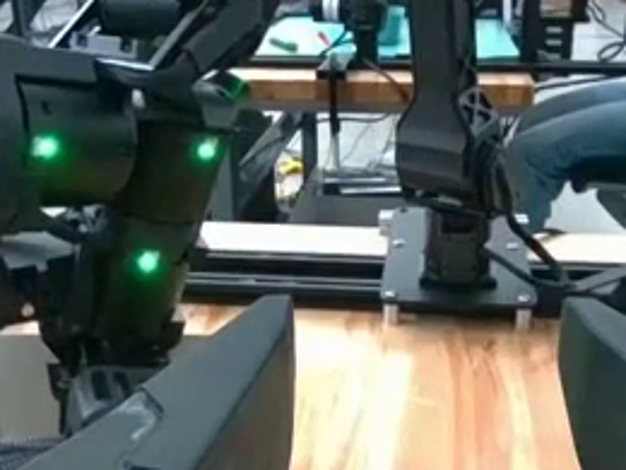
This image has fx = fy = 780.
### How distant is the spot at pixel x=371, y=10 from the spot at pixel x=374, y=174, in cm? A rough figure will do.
about 114 cm

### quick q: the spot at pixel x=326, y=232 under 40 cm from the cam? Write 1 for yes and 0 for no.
0

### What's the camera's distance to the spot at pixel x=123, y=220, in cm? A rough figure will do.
about 36 cm

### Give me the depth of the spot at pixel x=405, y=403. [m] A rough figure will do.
about 0.53 m

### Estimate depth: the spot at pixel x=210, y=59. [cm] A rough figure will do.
about 35 cm

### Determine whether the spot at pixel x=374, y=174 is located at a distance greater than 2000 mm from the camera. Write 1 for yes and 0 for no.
1

